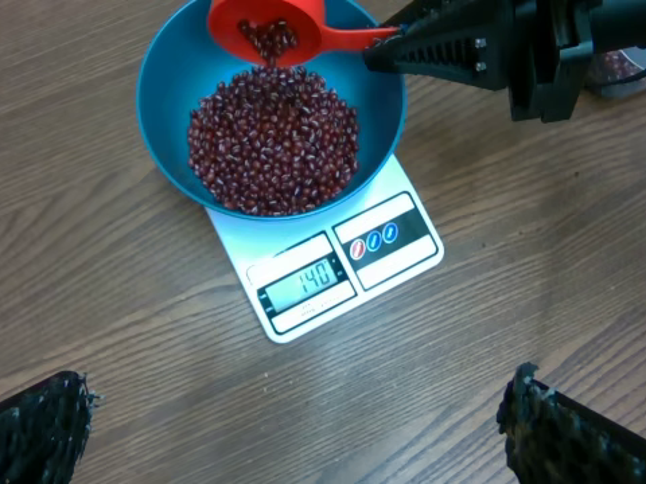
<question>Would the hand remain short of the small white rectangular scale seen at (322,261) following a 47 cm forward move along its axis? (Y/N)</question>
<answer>N</answer>
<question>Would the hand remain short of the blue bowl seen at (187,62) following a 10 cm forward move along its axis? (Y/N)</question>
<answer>Y</answer>
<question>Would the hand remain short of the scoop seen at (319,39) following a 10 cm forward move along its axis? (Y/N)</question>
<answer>Y</answer>
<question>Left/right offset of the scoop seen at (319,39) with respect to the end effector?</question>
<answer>right 1.0 cm</answer>
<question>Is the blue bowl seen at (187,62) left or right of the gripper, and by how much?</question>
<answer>left 8.1 cm</answer>
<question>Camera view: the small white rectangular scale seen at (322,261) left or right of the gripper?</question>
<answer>right</answer>
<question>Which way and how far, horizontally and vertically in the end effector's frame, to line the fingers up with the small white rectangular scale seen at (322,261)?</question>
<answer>right 1.6 cm, then down 8.7 cm</answer>
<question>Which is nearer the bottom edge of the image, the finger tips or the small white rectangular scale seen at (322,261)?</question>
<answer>the finger tips</answer>
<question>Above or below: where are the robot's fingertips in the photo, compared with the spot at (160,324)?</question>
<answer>below</answer>
